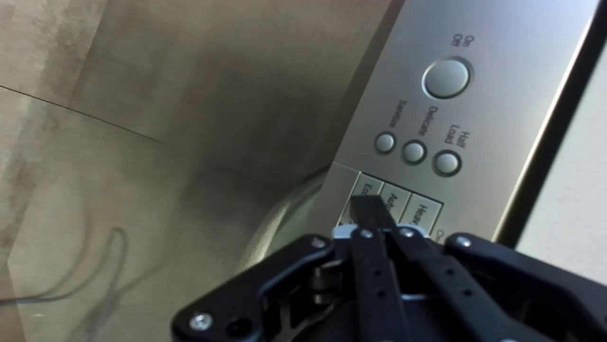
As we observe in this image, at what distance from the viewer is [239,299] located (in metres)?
0.093

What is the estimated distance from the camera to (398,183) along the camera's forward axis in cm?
18.4

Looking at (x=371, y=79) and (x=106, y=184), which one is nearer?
(x=371, y=79)

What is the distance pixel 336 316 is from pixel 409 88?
140mm

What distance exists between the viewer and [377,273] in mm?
97

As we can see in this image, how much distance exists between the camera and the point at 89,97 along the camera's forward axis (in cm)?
67.1

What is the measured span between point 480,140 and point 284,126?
0.723 meters

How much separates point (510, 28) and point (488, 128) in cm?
5.1

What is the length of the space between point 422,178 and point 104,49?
0.701 meters

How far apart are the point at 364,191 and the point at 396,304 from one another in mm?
112

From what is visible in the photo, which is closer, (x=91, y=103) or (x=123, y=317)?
(x=91, y=103)

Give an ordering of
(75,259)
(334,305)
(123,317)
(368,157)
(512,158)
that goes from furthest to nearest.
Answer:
(123,317) → (75,259) → (368,157) → (512,158) → (334,305)

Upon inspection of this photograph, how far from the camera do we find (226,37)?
80.1cm

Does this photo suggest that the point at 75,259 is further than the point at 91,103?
Yes

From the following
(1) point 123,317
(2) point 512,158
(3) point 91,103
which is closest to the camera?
(2) point 512,158

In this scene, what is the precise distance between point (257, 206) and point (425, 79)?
0.745 m

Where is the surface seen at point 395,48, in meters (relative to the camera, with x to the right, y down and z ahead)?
(0.052, -0.073, 0.202)

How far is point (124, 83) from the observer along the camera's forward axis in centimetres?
70.3

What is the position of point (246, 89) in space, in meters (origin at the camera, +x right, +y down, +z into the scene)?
(-0.145, -0.205, 0.849)

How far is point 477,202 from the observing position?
0.531 feet

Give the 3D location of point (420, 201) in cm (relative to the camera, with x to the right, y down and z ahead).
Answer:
(5.8, 1.4, 17.5)

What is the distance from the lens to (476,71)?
17.4cm

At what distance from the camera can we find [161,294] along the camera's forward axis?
2.956 ft
